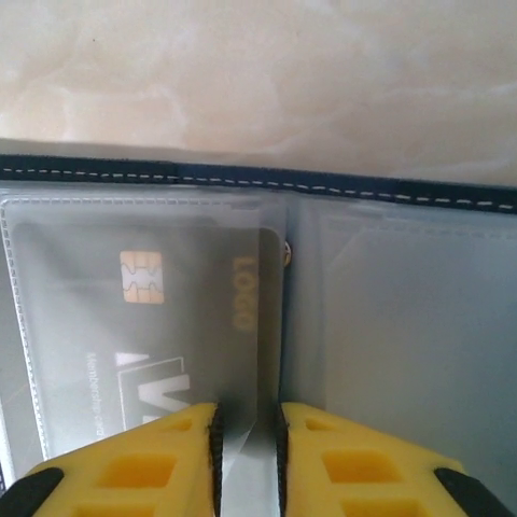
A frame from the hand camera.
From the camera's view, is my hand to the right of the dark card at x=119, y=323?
yes
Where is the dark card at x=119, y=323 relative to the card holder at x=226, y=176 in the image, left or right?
left
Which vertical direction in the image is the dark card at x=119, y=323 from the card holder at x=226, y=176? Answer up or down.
down
